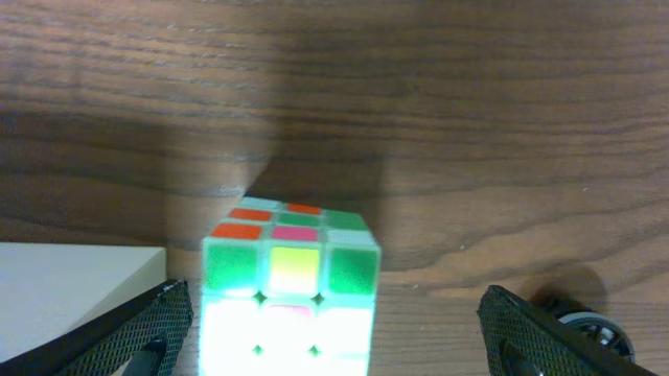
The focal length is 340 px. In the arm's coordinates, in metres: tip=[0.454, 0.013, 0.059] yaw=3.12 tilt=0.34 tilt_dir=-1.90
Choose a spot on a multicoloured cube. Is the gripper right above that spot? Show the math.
Multicoloured cube: at (291, 254)
Spot straight below the gripper: (326, 292)
Offset right in the picture ≈ -0.010 m
Offset up in the picture ≈ 0.013 m
Picture right, in the arm's axes = (cos(yaw), sin(yaw)) = (cos(3.12), sin(3.12)) = (-1.000, 0.022)
Picture up, in the arm's axes = (-sin(yaw), cos(yaw)) = (-0.022, -1.000)
Move = offset right × picture right + offset up × picture up = -0.010 × (-1.000, 0.022) + 0.013 × (-0.022, -1.000) = (0.010, -0.013) m
Target = tip + move = (0.454, 0.013) + (0.010, -0.013) = (0.464, 0.000) m
Length of the move = √(0.010² + (-0.013)²) = 0.016 m
Lined up (within 0.02 m)? 0.016 < 0.02, so yes
